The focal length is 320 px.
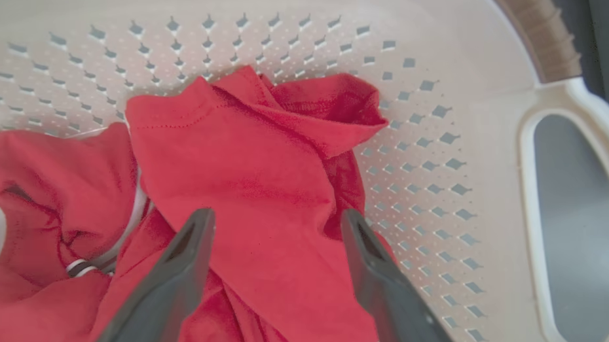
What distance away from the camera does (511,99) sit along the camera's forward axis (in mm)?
139

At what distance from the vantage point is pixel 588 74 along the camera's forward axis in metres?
0.306

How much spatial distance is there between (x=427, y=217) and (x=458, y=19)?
3.86 inches

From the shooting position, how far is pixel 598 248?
0.397 m

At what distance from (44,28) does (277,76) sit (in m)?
0.115

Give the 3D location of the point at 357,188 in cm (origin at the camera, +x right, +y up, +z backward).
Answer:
(3.6, -1.2, -21.7)

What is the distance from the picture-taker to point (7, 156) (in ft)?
0.490

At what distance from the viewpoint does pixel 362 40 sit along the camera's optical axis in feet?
0.548

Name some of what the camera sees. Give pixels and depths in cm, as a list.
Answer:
- plain red fabric (261, 167): 17.9 cm
- white handle (598, 219): 39.6 cm

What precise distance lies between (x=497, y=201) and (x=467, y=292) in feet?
0.170

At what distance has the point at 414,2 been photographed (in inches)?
5.59

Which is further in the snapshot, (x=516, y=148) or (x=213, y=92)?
(x=213, y=92)

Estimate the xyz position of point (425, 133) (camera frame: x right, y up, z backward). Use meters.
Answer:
(0.063, 0.019, -0.173)

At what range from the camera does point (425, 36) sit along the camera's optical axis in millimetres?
150

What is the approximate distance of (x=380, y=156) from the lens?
0.202 m

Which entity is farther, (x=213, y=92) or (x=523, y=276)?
(x=213, y=92)

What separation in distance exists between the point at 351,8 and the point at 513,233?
0.125 meters

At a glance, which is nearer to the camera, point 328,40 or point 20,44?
point 20,44
